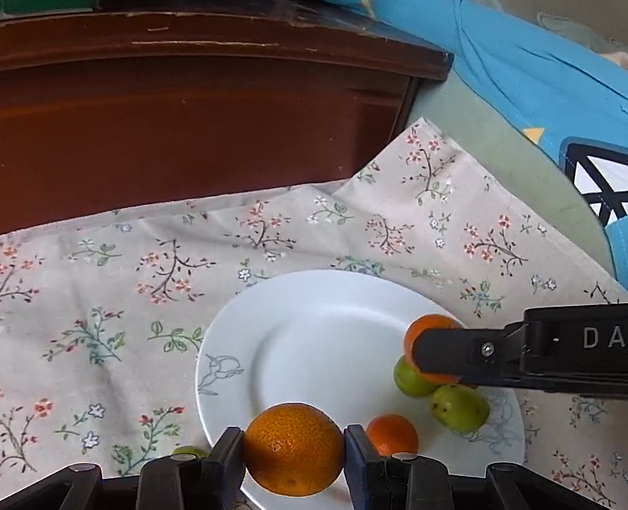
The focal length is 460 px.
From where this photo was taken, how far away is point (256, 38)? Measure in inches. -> 11.3
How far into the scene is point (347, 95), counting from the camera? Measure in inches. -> 15.0
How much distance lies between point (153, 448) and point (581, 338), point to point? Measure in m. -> 0.197
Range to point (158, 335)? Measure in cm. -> 26.4
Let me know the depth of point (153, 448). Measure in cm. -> 20.7
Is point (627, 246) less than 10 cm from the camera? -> no
